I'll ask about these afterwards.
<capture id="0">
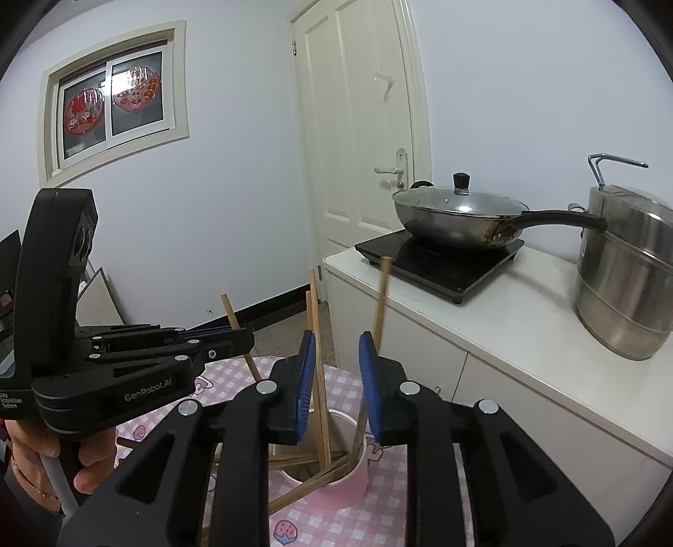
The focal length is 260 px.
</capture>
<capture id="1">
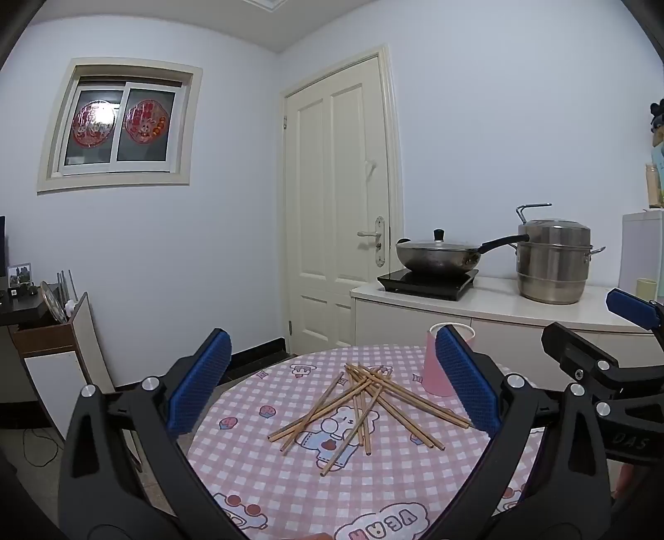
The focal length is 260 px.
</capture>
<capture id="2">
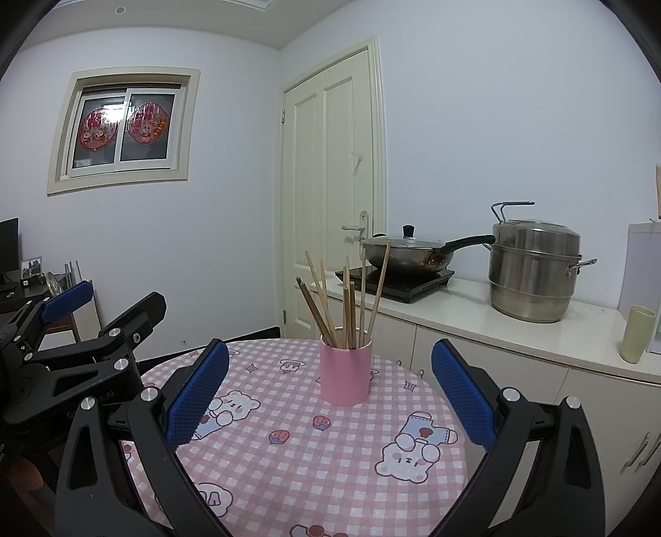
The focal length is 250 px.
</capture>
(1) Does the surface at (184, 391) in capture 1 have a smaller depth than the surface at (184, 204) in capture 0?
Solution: Yes.
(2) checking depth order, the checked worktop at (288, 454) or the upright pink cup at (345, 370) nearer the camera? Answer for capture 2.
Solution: The checked worktop.
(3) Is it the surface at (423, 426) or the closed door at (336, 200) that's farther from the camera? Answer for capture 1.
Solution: The closed door at (336, 200).
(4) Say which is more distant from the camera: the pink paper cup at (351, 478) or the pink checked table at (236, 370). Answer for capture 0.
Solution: The pink checked table.
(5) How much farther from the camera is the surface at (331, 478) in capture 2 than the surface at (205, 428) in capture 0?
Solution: 16.3cm.
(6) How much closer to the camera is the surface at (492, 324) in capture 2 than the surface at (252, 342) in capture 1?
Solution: 126.9cm.
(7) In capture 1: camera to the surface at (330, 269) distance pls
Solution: 157.3cm.
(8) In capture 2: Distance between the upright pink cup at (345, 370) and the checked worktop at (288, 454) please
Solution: 14.6cm.
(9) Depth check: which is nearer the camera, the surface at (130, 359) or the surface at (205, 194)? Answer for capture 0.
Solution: The surface at (130, 359).
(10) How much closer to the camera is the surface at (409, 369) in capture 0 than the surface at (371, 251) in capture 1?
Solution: 89.4cm.
